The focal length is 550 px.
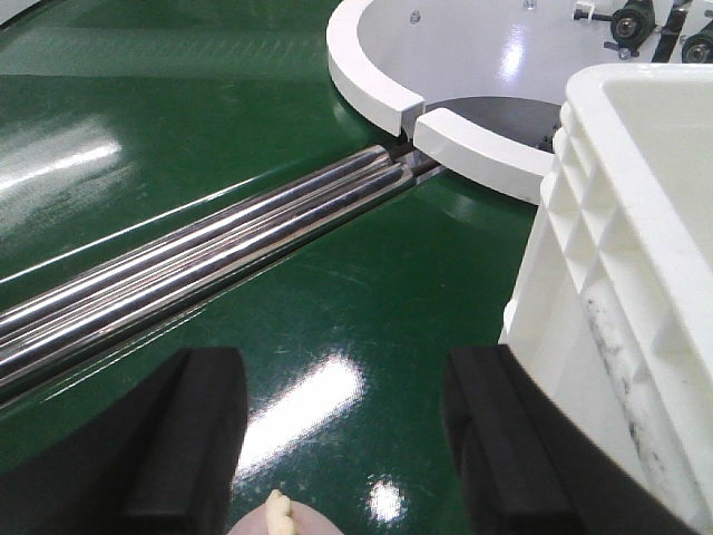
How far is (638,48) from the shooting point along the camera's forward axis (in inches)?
34.59

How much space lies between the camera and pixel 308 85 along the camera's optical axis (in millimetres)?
697

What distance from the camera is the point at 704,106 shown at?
0.227 m

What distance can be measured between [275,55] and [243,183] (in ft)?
0.931

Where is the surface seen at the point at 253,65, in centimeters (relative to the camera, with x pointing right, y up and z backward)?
(-11.8, 24.1, -74.0)

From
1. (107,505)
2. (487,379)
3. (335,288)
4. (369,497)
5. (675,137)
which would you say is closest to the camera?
(107,505)

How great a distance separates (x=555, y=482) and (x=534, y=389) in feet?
0.074

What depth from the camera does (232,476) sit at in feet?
0.347

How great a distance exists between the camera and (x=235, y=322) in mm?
423

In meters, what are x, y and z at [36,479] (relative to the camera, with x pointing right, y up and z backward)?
(-0.038, -0.029, -0.069)

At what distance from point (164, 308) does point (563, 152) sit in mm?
334

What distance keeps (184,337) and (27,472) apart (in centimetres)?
35.3

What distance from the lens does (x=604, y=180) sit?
7.33 inches

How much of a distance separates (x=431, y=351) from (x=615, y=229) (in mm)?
241

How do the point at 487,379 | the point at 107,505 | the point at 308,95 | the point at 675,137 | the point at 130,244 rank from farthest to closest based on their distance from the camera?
the point at 308,95 > the point at 130,244 > the point at 675,137 > the point at 487,379 > the point at 107,505

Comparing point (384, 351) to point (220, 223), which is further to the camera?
point (220, 223)

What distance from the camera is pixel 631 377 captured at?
0.166m

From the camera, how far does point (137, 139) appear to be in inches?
24.08

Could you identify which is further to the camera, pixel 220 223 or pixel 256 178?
pixel 256 178

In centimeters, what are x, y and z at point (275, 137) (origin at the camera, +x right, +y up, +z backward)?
(-7.4, 12.0, -61.4)

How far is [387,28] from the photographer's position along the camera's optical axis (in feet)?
2.786

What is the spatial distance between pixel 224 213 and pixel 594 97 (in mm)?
378

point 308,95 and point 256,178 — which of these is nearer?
point 256,178
